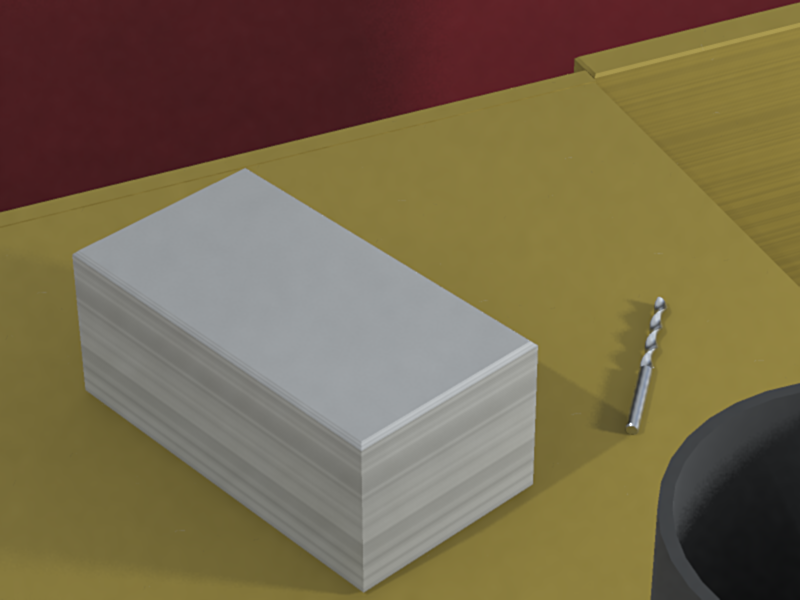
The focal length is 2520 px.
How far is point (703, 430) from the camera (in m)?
0.53
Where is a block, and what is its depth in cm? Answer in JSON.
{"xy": [308, 374], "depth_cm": 62.3}
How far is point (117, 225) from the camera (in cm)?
76.2
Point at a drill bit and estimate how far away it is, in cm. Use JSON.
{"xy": [645, 371], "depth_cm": 69.7}
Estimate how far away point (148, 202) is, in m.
0.77
